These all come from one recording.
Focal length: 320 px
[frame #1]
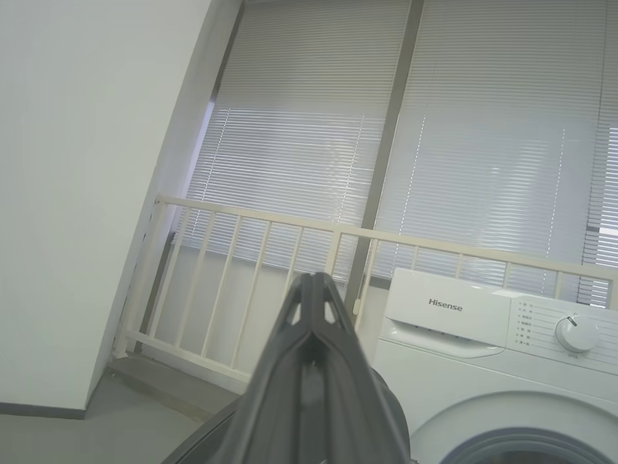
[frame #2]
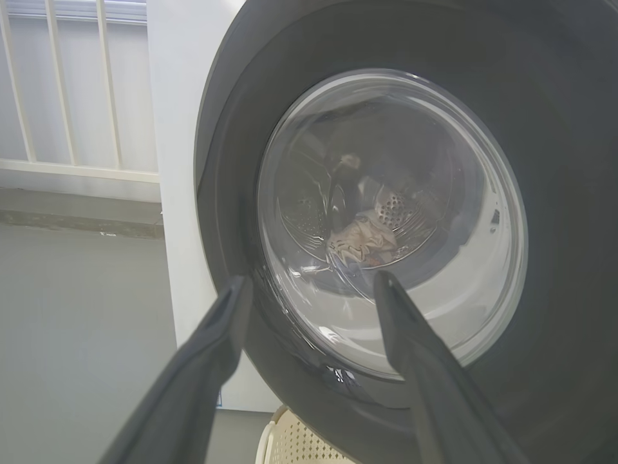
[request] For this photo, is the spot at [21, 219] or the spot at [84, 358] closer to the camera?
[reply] The nearer one is the spot at [84, 358].
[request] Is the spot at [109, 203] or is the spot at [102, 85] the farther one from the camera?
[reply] the spot at [109, 203]
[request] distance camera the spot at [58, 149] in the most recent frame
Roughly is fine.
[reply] Close to 1.3 m.
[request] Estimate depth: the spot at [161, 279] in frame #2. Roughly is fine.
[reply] Somewhere near 1.1 m.
